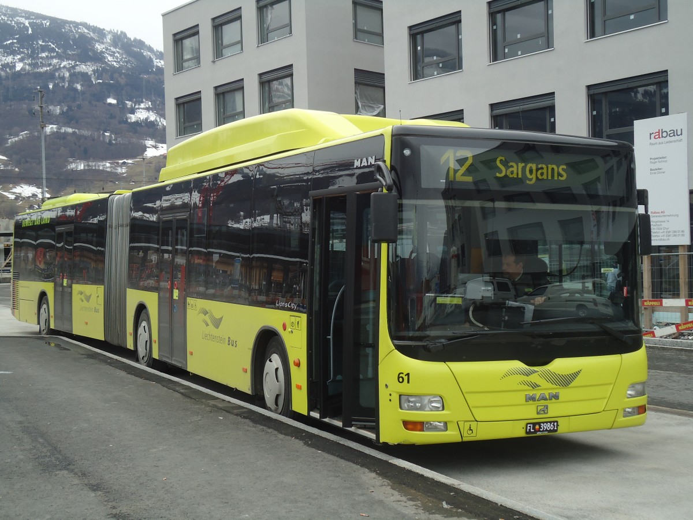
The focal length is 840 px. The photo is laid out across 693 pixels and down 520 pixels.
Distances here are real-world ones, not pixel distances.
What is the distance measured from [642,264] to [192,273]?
11.5 m

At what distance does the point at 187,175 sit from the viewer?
1248cm

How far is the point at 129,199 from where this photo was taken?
1477 centimetres

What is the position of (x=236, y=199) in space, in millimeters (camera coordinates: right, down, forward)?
(-1329, -729, 10180)

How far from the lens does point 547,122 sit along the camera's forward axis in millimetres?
23000

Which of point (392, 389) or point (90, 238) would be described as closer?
point (392, 389)

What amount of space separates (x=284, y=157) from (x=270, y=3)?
954 inches

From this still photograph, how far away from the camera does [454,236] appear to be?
22.3 ft

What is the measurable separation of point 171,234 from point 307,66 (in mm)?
18565

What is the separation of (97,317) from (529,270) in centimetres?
1151

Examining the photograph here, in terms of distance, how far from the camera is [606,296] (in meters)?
7.20

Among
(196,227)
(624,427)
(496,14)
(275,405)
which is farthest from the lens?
(496,14)

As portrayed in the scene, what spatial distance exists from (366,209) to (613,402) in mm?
2680

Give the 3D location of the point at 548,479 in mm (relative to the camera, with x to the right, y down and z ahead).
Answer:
(1598, 1739, 6668)

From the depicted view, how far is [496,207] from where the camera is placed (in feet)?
22.8

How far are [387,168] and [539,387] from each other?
217 centimetres

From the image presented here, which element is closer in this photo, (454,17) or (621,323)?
(621,323)

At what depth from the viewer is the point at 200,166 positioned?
12.1m

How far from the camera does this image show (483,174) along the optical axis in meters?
7.00

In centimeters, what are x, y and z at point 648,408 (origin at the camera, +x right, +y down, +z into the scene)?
(351, 172, 980)

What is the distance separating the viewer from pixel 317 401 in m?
8.12

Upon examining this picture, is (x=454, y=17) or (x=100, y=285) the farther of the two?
(x=454, y=17)

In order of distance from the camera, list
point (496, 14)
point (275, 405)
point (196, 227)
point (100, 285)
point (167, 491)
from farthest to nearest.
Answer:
point (496, 14) > point (100, 285) > point (196, 227) > point (275, 405) > point (167, 491)
